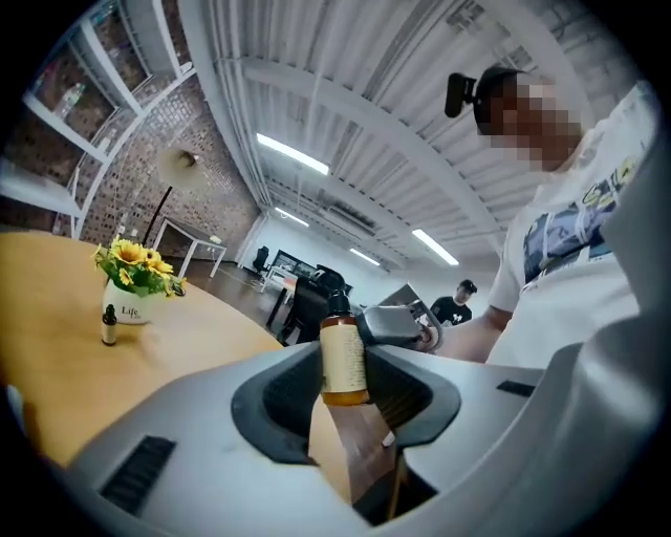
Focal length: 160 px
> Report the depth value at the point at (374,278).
Around 17.1 ft
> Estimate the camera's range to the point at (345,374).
Around 0.3 ft
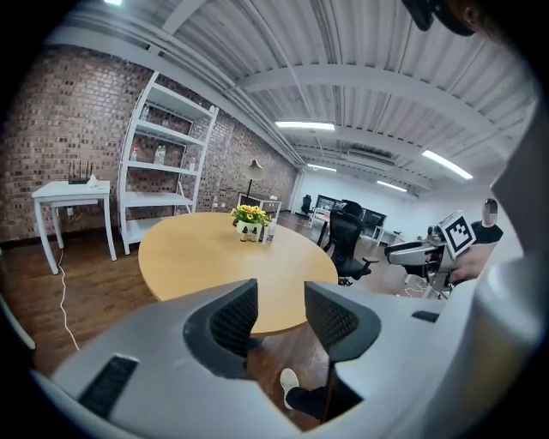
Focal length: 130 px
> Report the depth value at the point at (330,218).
Around 4.9 ft
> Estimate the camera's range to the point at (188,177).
Around 6.7 ft
